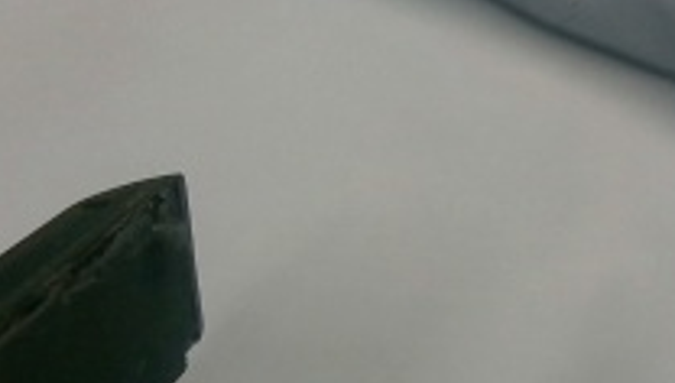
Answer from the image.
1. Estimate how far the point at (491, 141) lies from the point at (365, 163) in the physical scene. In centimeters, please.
4.4 centimeters
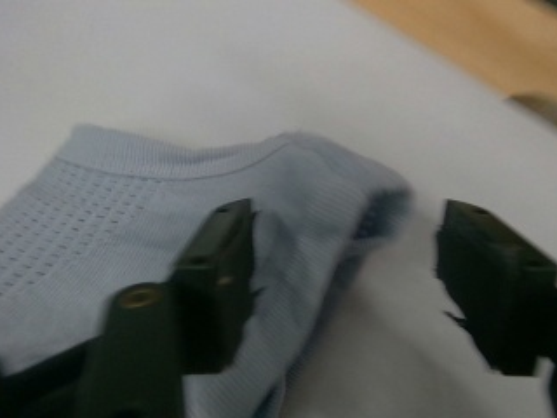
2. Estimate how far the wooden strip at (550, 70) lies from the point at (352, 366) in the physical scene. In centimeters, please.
19.2 centimeters
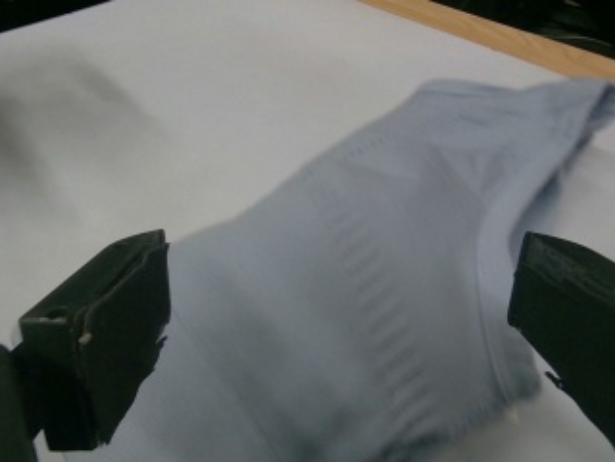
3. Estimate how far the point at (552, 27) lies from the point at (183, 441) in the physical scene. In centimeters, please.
208.9 centimeters
